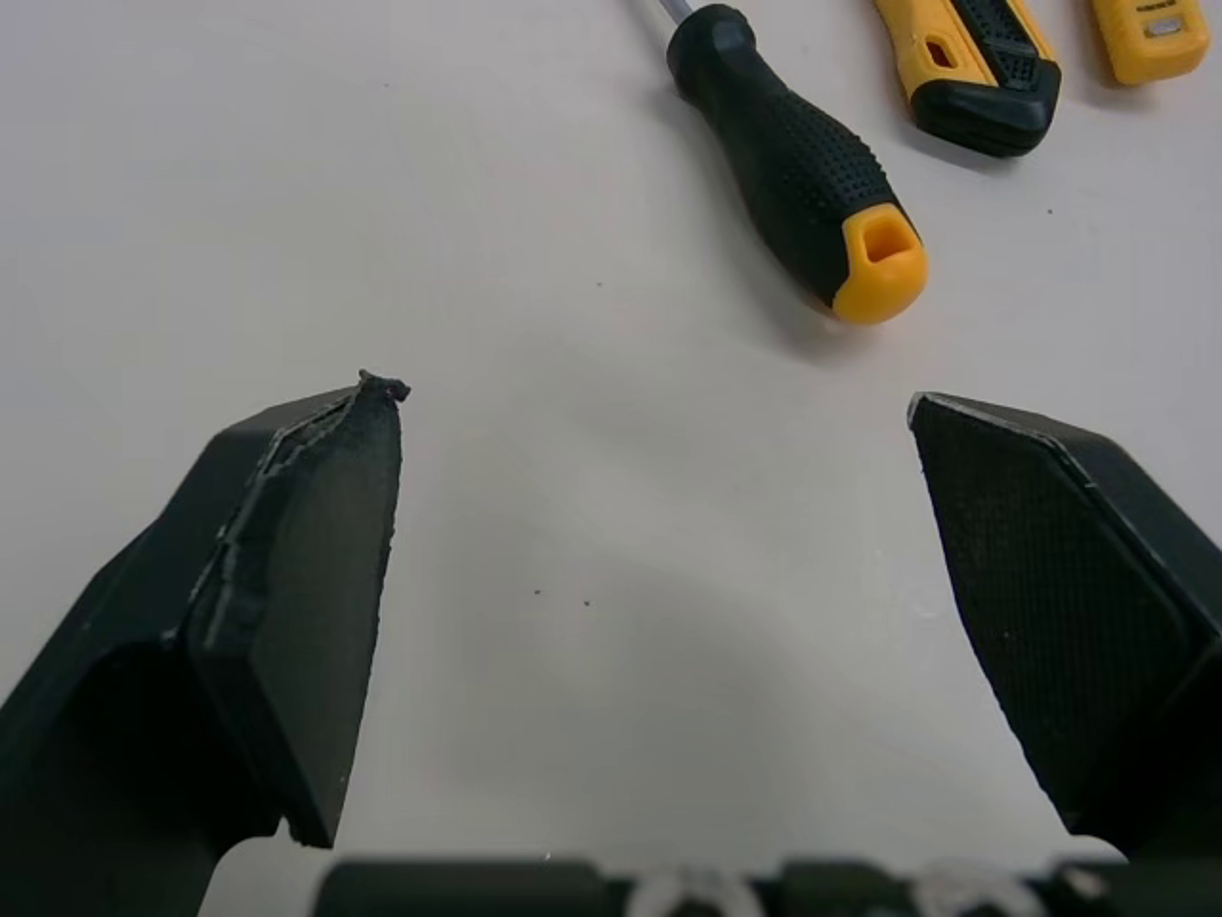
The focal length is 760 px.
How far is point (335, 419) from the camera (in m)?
0.076
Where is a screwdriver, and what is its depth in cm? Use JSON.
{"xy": [825, 209], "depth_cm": 16.2}
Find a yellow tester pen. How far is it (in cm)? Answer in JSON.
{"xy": [978, 65], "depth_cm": 19.4}
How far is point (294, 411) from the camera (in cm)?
7.8
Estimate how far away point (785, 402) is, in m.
0.153
